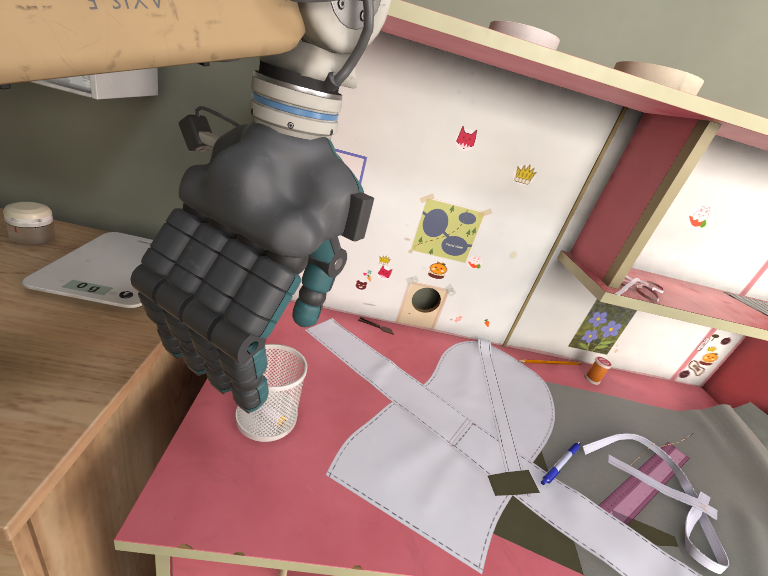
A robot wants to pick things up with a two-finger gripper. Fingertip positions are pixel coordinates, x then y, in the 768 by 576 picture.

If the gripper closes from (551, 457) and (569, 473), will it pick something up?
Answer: Yes

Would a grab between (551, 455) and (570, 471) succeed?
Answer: Yes

